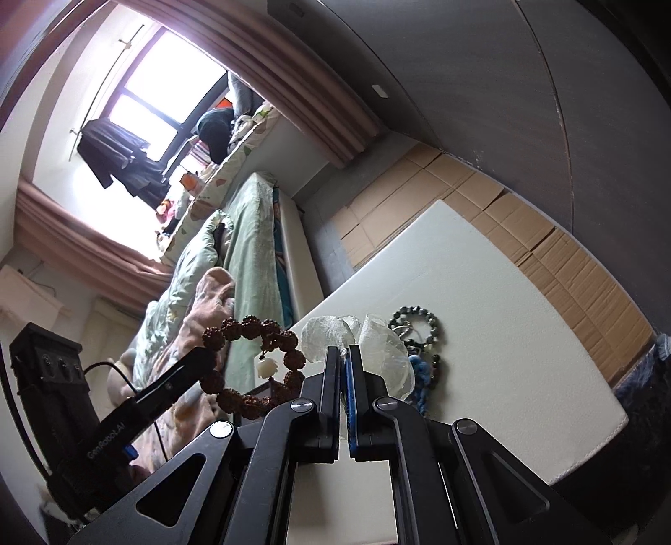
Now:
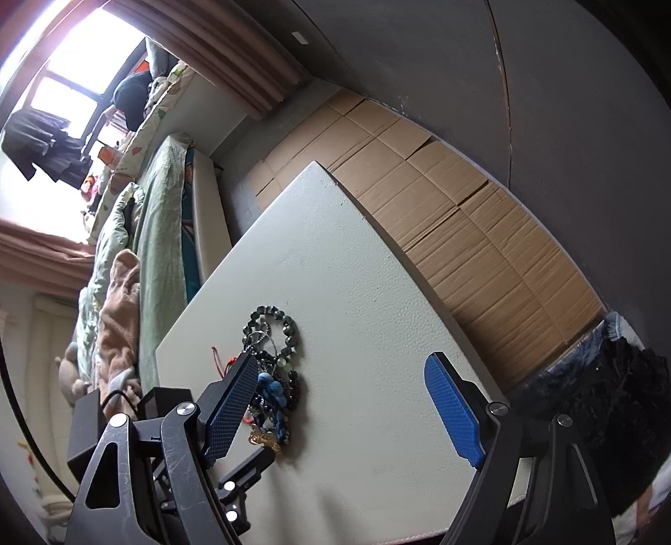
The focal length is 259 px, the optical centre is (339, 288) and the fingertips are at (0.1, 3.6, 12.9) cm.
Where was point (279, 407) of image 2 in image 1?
[423, 385]
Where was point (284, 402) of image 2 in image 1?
[428, 381]
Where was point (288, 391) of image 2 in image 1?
[431, 371]
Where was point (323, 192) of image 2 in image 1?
[451, 223]
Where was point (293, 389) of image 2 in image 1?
[435, 370]
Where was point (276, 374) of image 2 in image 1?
[420, 359]
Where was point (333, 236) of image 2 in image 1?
[465, 257]
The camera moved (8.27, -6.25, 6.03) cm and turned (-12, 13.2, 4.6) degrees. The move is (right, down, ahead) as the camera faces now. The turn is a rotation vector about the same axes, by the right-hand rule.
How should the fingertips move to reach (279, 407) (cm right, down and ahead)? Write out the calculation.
Match in image 1: (423, 385)
Lens distortion: small
With the camera's turn undone = (423, 385) rotated by (12, -13.2, -4.6) degrees = (363, 320)
Disparity in y = 320 − 407 = -87 px
Pixels from centre = 320 − 288 = 32 px
Depth = (focal length × move down − pixels from centre × move ahead) ÷ disparity = (259 × (-6.25) − 32 × 6.03) ÷ (-87) = (-1618.75 − 192.96) ÷ (-87) = -1811.71 ÷ (-87) = 20.8 cm
Right of the camera ≈ -5.3 cm
Down from the camera ≈ 10.5 cm
Offset = (right, down, depth) − fingertips = (-5.3, 10.5, 20.8) − (0.1, 3.6, 12.9) = (-5.4, 6.9, 7.9) cm
If I closed now, would that point be between the fingertips? no
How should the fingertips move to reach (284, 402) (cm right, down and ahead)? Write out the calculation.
Match in image 1: (428, 381)
Lens distortion: small
With the camera's turn undone = (428, 381) rotated by (12, -13.2, -4.6) degrees = (367, 316)
Disparity in y = 316 − 402 = -86 px
Pixels from centre = 316 − 288 = 28 px
Depth = (focal length × move down − pixels from centre × move ahead) ÷ disparity = (259 × (-6.25) − 28 × 6.03) ÷ (-86) = (-1618.75 − 168.84) ÷ (-86) = -1787.59 ÷ (-86) = 20.8 cm
Right of the camera ≈ -4.7 cm
Down from the camera ≈ 10.0 cm
Offset = (right, down, depth) − fingertips = (-4.7, 10.0, 20.8) − (0.1, 3.6, 12.9) = (-4.8, 6.4, 7.9) cm
If I closed now, would that point be between the fingertips? no
